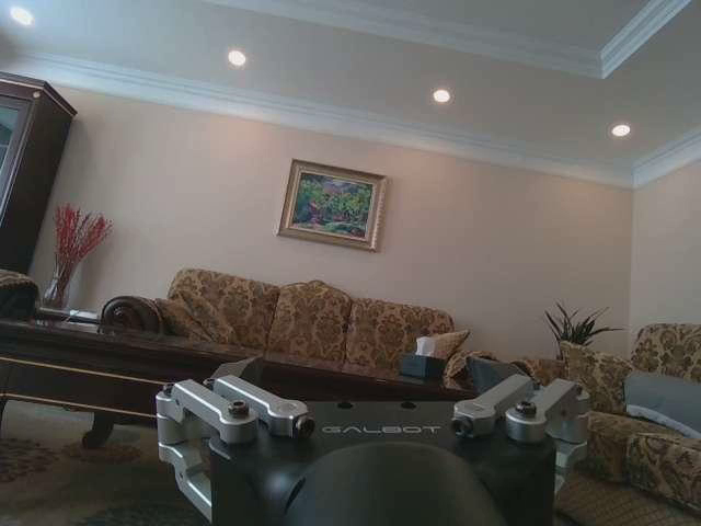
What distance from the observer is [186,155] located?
11.017ft

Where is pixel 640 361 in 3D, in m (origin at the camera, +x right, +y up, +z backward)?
(1.496, -0.486, -2.148)

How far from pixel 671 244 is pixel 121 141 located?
427.2cm

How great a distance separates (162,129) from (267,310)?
172.8 centimetres

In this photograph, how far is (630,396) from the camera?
1.803 m

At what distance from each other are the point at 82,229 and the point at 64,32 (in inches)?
56.37

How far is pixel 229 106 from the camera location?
3451 millimetres

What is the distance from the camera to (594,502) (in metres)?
1.557

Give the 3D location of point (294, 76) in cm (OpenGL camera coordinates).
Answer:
(-38.5, 141.1, -316.7)

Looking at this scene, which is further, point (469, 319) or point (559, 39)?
point (469, 319)

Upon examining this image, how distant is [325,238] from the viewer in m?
3.333

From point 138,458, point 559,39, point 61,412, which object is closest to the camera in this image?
point 138,458

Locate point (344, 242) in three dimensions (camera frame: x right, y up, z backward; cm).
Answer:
(-1.0, 17.9, -333.7)

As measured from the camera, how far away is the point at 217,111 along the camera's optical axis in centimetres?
344.6

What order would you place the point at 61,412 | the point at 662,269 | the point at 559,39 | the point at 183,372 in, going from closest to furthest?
the point at 183,372 → the point at 61,412 → the point at 559,39 → the point at 662,269

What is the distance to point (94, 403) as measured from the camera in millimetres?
1130

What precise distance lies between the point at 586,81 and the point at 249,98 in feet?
8.059

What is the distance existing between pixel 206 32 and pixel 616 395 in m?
3.173

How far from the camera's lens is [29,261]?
3079mm

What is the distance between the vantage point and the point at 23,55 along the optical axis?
3354 mm

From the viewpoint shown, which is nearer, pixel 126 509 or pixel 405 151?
pixel 126 509

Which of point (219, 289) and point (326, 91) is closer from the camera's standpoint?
point (219, 289)

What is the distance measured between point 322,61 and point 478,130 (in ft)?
4.635
